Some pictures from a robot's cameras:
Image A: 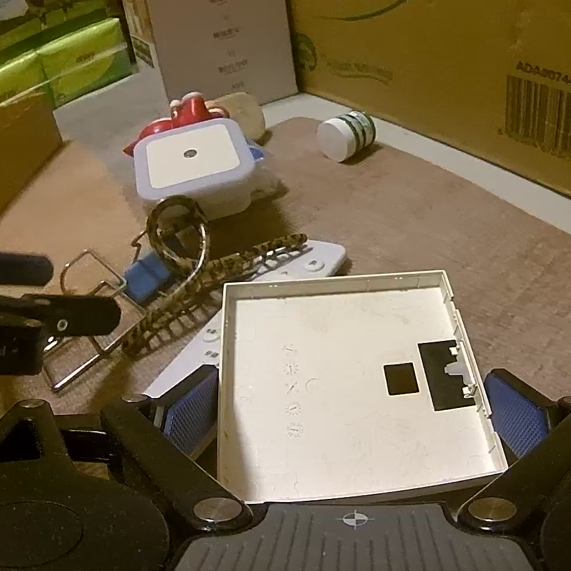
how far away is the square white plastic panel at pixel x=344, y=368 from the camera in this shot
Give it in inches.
The camera is 5.7 inches from the square white plastic panel at pixel x=344, y=368.

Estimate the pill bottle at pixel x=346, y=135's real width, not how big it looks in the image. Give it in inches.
Best guess: 1.7 inches.

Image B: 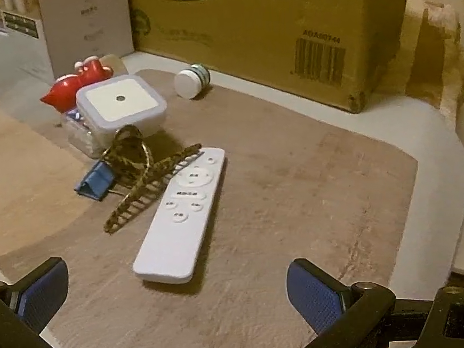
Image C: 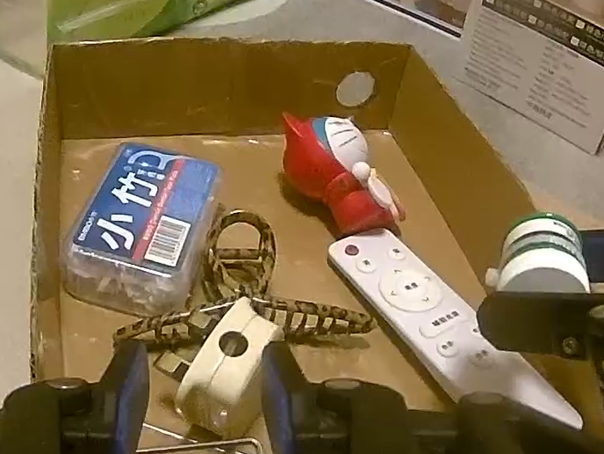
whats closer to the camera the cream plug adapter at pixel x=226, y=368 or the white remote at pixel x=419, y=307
The cream plug adapter is nearer.

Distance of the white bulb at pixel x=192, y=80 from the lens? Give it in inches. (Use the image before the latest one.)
Maybe 16.4 inches.

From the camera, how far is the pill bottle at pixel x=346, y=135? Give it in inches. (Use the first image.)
Roughly 12.3 inches.

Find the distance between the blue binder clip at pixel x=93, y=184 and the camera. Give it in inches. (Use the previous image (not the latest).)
Maybe 12.4 inches.

